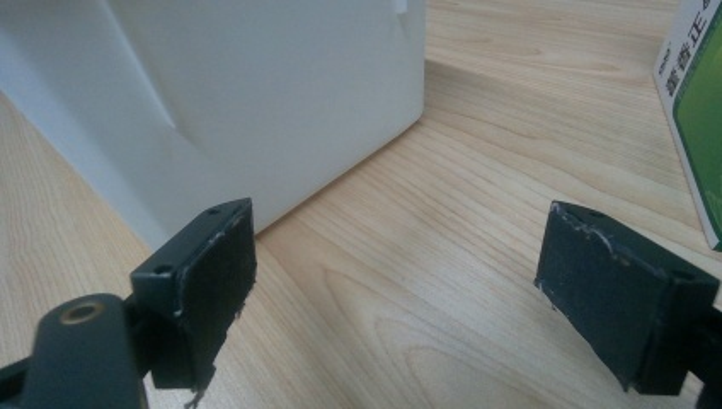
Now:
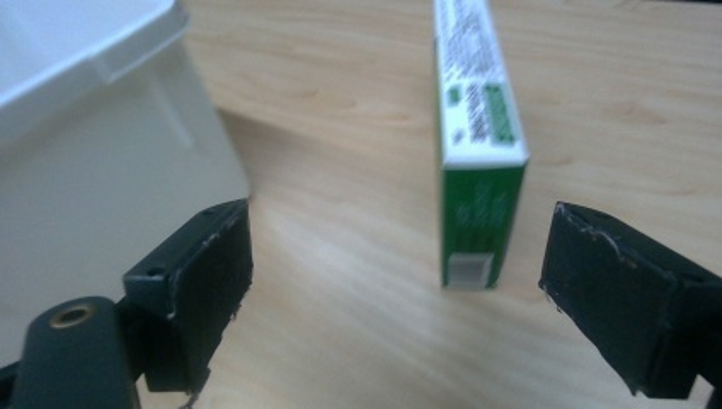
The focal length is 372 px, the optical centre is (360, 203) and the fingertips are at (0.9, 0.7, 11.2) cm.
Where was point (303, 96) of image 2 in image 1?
[475, 42]
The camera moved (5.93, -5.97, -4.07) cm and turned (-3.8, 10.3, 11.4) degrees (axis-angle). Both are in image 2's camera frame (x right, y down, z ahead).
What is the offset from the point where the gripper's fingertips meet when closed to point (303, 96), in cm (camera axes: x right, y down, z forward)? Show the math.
In image 1: (475, 42)
Lens distortion: small
With the camera's turn undone = (475, 42) rotated by (3.8, -10.3, -11.4) degrees = (372, 4)
Parallax in y = 4 - 96 = -92 px
Pixels from centre = 4 - 203 = -199 px
Depth = (focal length * move down - pixels from centre * move ahead) / parallax = (372 * (-5.97) - (-199) * (-4.07)) / (-92) = (-2220.84 - 809.93) / (-92) = -3030.77 / (-92) = 32.9 cm
Right of the camera = (x - centre x) * depth / focal length = (303 - 360) * 32.9 / 372 = -5.0 cm
Down from the camera = (y - centre y) * depth / focal length = (96 - 203) * 32.9 / 372 = -9.5 cm
Offset = (right, down, depth) - fingertips = (-5.0, -9.5, 32.9) - (0.9, 0.7, 11.2) = (-5.9, -10.2, 21.7) cm
Between the fingers? no
